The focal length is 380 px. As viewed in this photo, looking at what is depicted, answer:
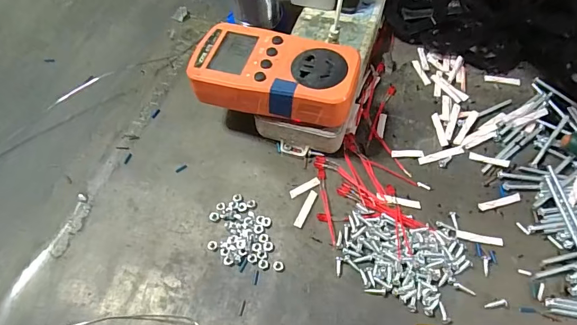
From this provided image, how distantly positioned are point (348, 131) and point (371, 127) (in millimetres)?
22

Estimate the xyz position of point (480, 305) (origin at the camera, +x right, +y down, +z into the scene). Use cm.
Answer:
(12.8, 9.6, 25.7)

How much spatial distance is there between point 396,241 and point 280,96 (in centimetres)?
13.5

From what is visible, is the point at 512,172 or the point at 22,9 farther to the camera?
the point at 22,9

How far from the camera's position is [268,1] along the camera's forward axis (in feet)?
1.364

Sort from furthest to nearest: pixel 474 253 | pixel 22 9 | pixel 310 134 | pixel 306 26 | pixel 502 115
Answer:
1. pixel 22 9
2. pixel 306 26
3. pixel 502 115
4. pixel 310 134
5. pixel 474 253

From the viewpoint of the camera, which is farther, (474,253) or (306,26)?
(306,26)

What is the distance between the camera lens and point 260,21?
1.393ft

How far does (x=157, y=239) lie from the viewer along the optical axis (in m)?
0.295

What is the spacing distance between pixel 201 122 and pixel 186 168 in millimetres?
51

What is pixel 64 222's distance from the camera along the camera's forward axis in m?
0.304

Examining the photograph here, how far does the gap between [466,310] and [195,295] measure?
0.185m

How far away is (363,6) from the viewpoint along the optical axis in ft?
1.301

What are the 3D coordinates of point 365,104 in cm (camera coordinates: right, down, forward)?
(7.2, -5.4, 35.6)

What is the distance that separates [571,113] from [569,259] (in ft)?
0.473

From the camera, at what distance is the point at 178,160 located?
0.335 m

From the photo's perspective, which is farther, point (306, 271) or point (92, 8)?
point (92, 8)

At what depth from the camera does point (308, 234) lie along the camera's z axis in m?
0.290

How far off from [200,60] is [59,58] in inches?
8.87

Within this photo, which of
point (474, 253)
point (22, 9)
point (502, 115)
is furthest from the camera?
point (22, 9)

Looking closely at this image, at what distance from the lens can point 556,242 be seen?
0.279 metres

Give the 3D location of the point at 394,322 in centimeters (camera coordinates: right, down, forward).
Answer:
(6.9, 10.5, 25.1)

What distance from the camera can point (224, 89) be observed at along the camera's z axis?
299 millimetres
